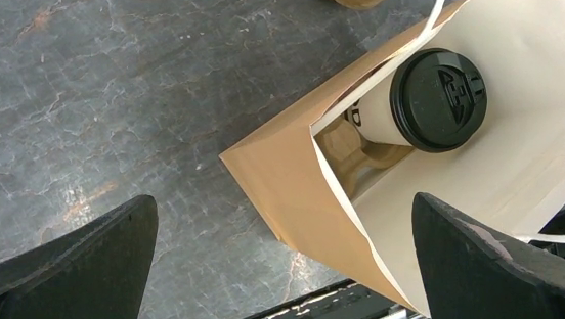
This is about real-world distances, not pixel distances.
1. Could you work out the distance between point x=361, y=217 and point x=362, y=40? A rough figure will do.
About 22cm apart.
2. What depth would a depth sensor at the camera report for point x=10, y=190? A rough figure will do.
It's 40cm away.
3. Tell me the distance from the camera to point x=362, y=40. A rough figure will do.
Depth: 50cm.
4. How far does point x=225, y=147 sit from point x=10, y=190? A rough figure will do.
Just about 20cm.
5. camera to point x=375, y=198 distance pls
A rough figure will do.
That's 41cm.
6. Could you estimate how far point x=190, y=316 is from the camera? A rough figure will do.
The camera is 44cm from point x=190, y=316.
